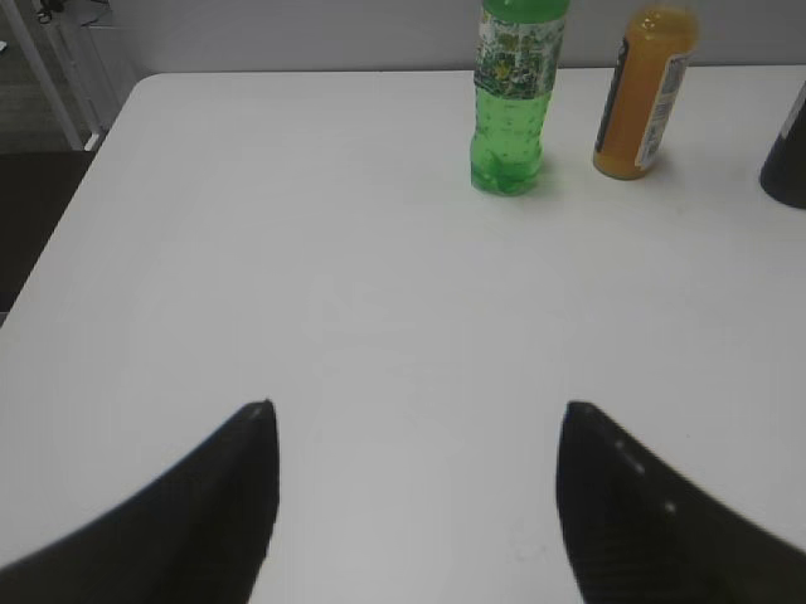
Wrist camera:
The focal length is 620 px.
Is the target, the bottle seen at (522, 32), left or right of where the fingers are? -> That's right.
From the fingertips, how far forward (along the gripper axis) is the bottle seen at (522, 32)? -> The bottle seen at (522, 32) is 37.7 centimeters ahead.
